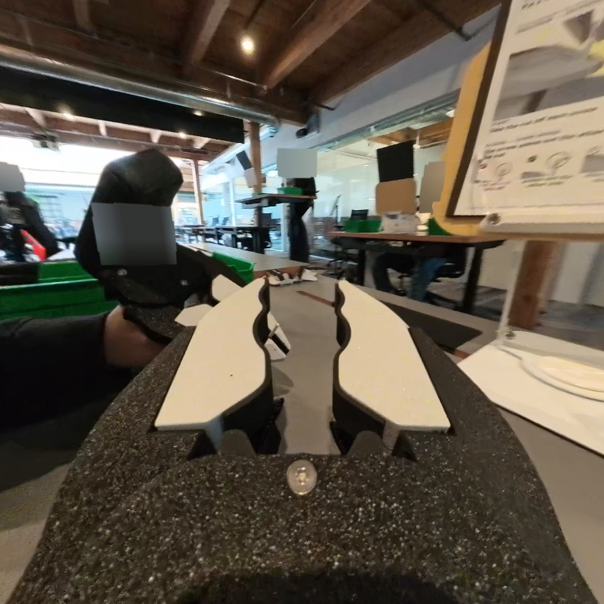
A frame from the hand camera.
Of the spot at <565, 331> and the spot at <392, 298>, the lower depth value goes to the spot at <392, 298>.
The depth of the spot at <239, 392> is 3 inches.
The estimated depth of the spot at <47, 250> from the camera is 99 inches.
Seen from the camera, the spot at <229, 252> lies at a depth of 50 inches.
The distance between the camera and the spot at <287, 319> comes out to 18 inches.
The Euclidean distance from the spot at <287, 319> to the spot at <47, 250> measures 129 inches.
